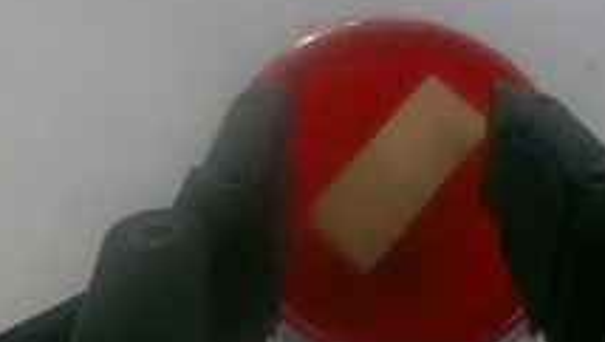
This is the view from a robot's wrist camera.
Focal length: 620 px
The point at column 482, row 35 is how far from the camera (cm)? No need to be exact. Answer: It's 16 centimetres away.
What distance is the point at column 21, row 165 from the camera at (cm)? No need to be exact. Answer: Close to 15 centimetres.
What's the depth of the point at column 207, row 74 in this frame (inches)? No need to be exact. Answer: Close to 6 inches.
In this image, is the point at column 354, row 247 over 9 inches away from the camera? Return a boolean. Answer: False
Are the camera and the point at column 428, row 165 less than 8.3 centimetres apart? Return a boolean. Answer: False
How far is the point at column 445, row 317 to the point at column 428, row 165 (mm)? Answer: My estimate is 35 millimetres.
